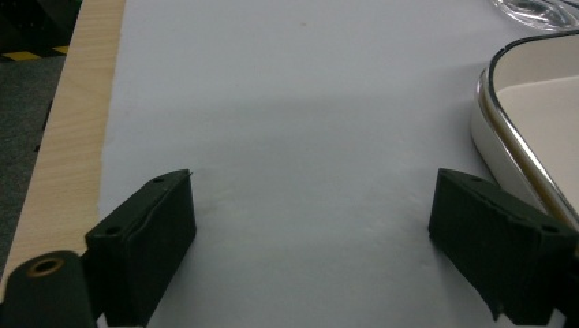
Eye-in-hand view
How far back from the lens is pixel <187, 63>?
A: 22.4 cm
B: 14.1 cm

B

Compared with pixel <254, 51>, is pixel <497, 53> closer to the camera?
A: No
B: Yes

B

What distance is pixel <228, 25> from the camera at?
A: 5.3 cm
B: 9.0 cm
C: 15.4 cm
D: 3.1 cm

C

Give me the depth of pixel <454, 179>.
A: 7.9 cm
B: 5.4 cm

A

